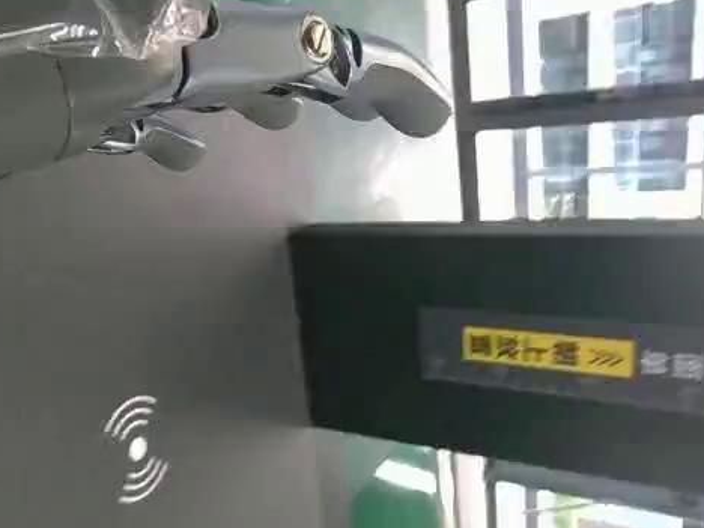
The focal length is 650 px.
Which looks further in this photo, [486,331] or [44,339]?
[486,331]

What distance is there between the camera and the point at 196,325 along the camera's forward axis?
37.3 cm

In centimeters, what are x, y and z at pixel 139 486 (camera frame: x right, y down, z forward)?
(-11.3, 11.8, 32.9)

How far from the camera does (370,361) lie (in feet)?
1.468

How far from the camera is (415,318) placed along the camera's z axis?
1.398 ft

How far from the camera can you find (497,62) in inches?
98.58

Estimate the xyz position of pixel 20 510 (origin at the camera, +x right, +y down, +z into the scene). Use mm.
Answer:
(-139, 104, 255)

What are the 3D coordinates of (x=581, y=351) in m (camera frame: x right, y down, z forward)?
(0.131, 0.051, 0.383)

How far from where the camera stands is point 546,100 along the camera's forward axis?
8.131ft

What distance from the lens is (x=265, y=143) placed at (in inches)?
17.46

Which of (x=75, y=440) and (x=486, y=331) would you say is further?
(x=486, y=331)

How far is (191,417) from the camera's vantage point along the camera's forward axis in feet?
1.215

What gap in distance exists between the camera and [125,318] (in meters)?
0.318

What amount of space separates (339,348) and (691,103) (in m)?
2.264

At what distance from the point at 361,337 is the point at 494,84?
2.266 meters

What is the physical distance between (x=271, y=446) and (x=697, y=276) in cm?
28.3

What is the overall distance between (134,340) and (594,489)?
2.780 meters

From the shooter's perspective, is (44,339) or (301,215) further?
(301,215)

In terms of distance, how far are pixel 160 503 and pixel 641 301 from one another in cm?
28.6

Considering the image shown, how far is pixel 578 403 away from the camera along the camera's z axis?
39.1 centimetres

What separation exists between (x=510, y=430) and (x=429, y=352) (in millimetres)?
70
